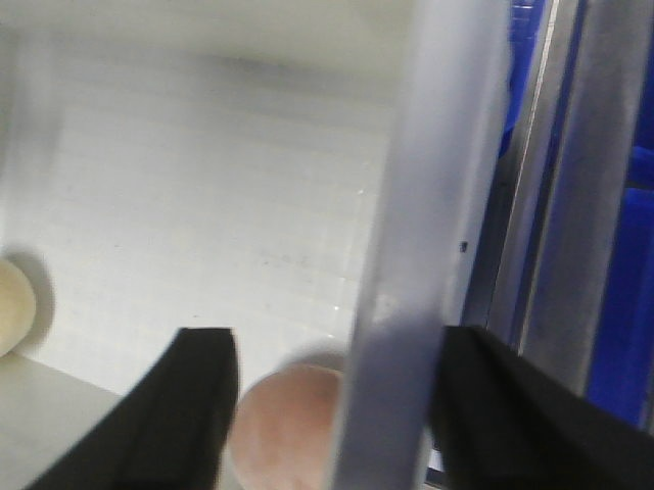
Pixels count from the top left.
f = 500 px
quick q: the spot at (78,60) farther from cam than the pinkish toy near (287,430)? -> Yes.
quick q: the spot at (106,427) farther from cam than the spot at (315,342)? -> No.
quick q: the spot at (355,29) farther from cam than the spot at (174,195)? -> No.
